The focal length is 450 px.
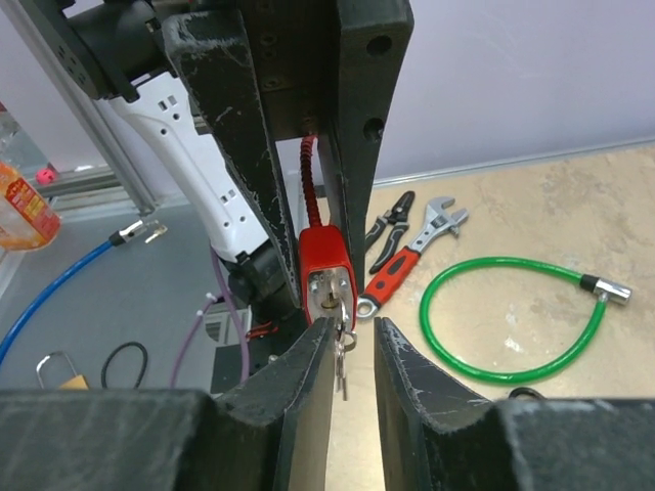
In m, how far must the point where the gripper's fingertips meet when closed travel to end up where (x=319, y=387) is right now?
0.053

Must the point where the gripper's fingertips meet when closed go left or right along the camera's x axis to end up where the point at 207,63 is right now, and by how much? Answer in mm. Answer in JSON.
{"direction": "left", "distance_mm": 41}

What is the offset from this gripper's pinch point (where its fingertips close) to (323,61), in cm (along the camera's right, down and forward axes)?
(-1.0, -9.1, 0.6)

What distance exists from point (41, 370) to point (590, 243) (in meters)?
0.777

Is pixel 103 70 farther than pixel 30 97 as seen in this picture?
No

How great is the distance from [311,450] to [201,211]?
1.380 ft

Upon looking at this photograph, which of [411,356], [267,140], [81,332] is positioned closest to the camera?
[411,356]

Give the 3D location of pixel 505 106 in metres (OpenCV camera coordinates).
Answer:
(0.299, -0.233, 0.729)

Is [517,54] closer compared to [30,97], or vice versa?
[517,54]

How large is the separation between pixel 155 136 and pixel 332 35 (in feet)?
1.114

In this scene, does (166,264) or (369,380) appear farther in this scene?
(166,264)

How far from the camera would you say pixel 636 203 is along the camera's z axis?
631 mm

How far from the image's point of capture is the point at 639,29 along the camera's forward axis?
63.4 centimetres

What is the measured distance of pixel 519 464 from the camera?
0.029 m

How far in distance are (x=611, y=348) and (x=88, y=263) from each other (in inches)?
30.51

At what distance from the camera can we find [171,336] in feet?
2.045

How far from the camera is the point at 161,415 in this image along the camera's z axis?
1.30 inches

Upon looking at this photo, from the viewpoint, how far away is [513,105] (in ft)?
2.393

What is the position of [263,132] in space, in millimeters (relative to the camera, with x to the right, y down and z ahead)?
(-21, -37, 149)

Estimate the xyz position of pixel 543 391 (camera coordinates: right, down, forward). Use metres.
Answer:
(0.244, 0.165, 0.481)

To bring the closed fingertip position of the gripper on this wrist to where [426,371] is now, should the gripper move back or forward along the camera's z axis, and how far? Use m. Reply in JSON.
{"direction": "back", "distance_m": 0.056}

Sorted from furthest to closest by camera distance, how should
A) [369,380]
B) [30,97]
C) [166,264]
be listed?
1. [30,97]
2. [166,264]
3. [369,380]

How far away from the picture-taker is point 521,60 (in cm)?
67.2

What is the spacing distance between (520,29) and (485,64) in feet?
0.221

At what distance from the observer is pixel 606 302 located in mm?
527

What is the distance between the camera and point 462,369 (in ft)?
1.671

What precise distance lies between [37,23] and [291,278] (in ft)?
1.162
